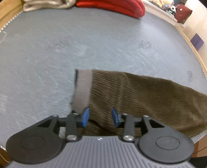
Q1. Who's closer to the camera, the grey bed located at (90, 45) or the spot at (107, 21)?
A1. The grey bed located at (90, 45).

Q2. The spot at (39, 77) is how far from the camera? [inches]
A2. Around 10 in.

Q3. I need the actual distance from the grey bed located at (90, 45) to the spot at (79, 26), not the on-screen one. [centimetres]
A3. Around 16 cm.

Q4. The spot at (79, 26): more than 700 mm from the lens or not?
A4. No.

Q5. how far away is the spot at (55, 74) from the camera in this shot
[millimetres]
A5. Around 263 mm.

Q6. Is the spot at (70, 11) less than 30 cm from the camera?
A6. No.

